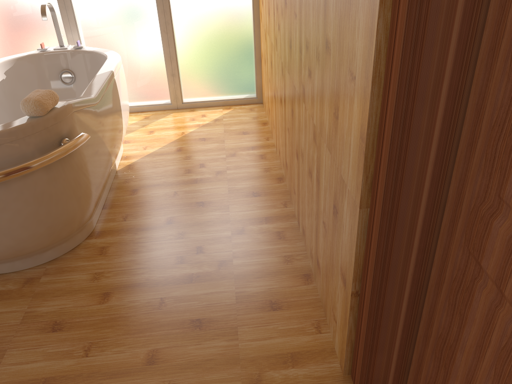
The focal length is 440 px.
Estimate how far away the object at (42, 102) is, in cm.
168.4
